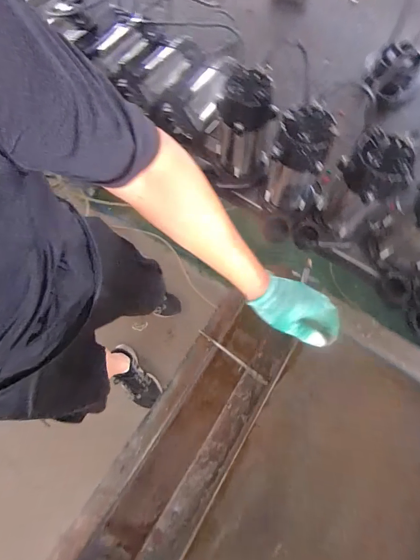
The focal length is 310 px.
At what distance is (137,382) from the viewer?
1.254 m

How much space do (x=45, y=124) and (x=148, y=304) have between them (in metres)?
0.699

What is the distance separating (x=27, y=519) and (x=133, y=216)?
108.6 cm

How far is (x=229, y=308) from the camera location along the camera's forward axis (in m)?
0.624

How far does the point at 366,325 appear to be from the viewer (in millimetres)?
594

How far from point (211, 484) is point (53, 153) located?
20.94 inches

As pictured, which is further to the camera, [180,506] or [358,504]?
[358,504]

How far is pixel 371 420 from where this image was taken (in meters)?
0.694

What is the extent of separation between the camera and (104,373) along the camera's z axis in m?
0.838

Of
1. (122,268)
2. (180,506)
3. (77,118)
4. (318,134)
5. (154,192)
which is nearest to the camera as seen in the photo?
(77,118)

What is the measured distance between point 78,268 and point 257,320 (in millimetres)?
426

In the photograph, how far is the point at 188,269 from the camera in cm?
144.0

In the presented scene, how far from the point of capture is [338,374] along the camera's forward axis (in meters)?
0.741

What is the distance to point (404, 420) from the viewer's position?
26.17 inches

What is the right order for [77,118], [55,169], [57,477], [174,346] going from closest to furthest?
[77,118] → [55,169] → [57,477] → [174,346]

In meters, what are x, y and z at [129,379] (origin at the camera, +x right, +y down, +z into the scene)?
(-0.296, 0.350, 1.247)

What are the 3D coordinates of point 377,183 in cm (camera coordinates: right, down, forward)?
(25.4, -15.2, 43.3)

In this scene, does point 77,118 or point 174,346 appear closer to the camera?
point 77,118

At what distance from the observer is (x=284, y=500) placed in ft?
2.243

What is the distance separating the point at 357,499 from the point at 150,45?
1.111 metres

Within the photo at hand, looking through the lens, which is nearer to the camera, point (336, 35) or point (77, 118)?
point (77, 118)

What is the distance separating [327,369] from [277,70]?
79.5 cm

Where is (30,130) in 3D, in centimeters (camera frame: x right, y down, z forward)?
(-13.2, -11.5, 22.3)
